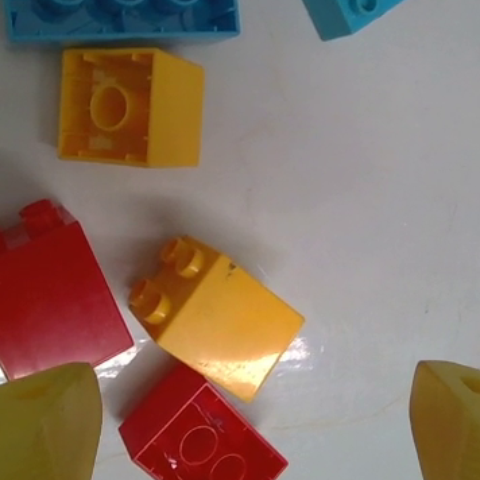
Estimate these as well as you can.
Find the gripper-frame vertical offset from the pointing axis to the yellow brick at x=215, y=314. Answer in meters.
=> Down: 0.027 meters
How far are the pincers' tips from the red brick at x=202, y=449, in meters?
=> Approx. 0.087 meters
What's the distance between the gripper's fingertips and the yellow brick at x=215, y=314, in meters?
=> Approx. 0.061 meters
